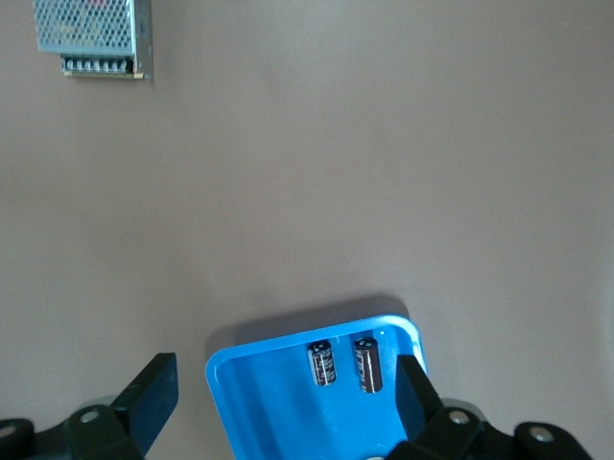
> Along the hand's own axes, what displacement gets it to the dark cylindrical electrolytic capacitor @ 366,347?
3.0 in to the right, 3.9 in down and 10.8 in forward.
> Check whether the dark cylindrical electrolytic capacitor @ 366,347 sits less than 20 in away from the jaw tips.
Yes.
